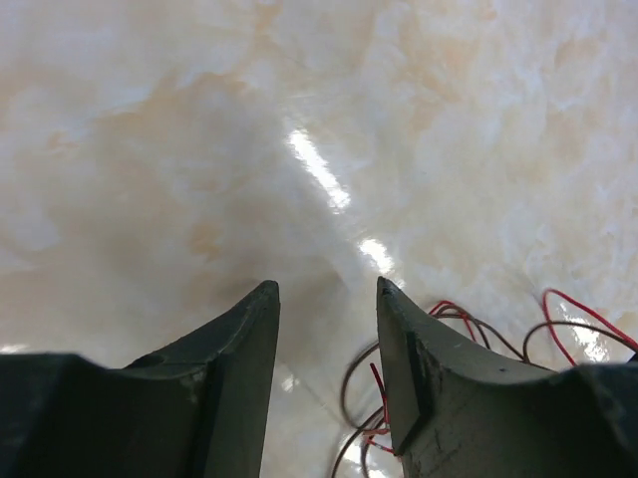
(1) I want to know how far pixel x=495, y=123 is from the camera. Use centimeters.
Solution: ~18.7 cm
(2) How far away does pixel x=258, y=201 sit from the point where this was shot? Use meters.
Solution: ~0.154 m
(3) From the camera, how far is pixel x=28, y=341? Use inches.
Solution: ~5.2 in
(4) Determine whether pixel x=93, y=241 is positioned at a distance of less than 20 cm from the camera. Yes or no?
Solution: yes
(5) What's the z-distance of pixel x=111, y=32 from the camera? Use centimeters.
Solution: ~13.3 cm
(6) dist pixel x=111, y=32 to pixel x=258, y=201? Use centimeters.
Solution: ~7.7 cm
